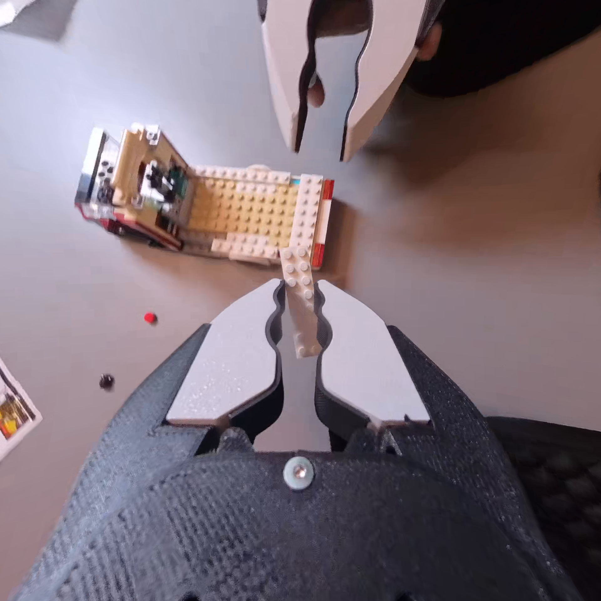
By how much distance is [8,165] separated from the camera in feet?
0.772

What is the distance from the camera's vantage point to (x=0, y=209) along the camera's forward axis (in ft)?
0.756

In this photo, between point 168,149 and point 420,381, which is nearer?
point 420,381

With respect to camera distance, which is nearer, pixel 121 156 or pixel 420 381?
pixel 420 381

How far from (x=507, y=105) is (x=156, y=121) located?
11.54 inches

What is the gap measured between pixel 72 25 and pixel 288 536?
0.435 m

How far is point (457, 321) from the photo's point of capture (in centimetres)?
18.2

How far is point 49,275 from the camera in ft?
0.714

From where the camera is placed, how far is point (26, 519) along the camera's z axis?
0.634 ft

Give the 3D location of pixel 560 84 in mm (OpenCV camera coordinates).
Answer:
(201, -167, 195)

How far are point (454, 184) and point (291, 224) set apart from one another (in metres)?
0.130

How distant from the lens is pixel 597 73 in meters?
0.193

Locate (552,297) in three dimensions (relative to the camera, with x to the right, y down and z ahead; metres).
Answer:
(0.177, -0.002, 0.177)

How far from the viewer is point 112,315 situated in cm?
20.8

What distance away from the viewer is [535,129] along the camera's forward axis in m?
0.193

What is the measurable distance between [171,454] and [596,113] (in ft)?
1.097

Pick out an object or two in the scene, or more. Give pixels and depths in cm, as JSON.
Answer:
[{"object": "long white plate", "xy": [300, 292], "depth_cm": 14.4}]

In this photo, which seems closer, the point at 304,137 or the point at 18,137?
the point at 304,137
